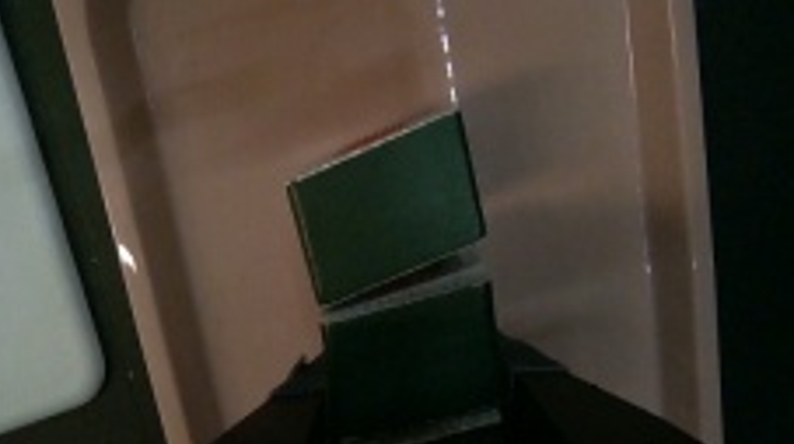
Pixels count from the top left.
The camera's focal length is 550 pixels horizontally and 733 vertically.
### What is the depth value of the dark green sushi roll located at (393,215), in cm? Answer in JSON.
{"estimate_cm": 10.4}

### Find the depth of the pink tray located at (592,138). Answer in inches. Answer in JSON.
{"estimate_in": 5.8}

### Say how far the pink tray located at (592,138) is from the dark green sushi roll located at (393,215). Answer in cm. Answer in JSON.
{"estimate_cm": 7.2}

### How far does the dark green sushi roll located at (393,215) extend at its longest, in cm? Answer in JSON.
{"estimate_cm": 3.4}

